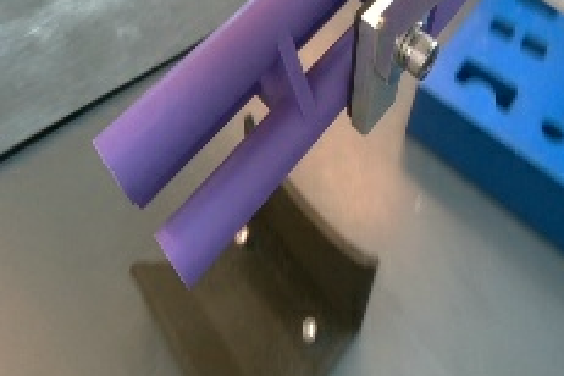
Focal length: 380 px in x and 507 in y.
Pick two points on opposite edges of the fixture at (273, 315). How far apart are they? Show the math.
Physical span ≈ 12.2 cm
Edge pixels: (181, 366), (374, 261)
Span in pixels = √((374 - 181)² + (366 - 261)²) = 220 px
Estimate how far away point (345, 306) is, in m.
0.26
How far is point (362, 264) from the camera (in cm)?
22.3
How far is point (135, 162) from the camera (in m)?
0.09
